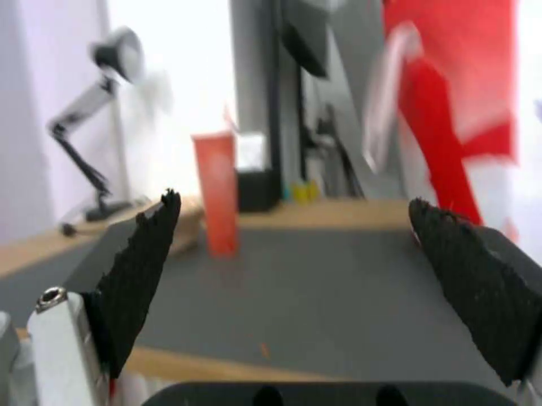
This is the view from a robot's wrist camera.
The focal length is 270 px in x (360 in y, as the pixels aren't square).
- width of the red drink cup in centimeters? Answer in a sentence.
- The red drink cup measures 6.3 centimetres across.
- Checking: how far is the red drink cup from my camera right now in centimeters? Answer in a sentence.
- The red drink cup lies at roughly 47.8 centimetres from the camera.
